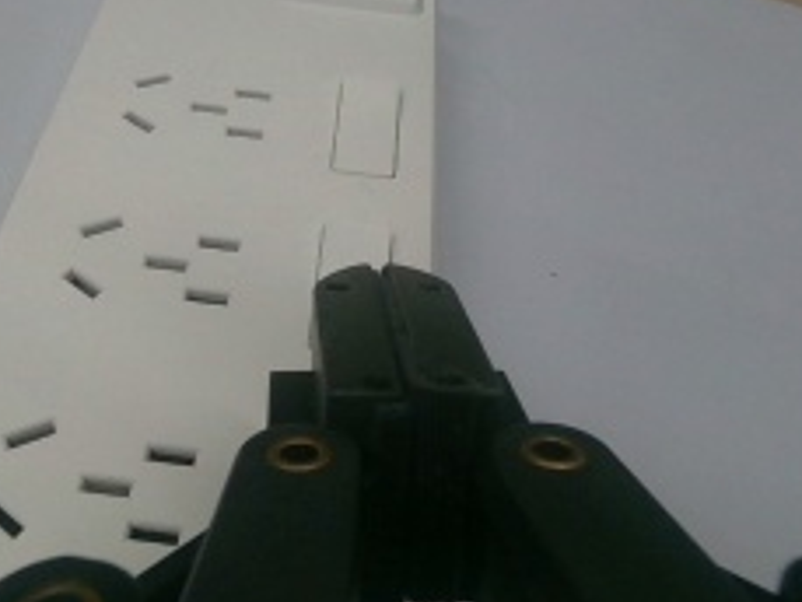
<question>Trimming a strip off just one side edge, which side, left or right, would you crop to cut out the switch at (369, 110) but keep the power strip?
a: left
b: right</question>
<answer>b: right</answer>
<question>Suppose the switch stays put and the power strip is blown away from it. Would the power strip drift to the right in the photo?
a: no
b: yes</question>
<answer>a: no</answer>
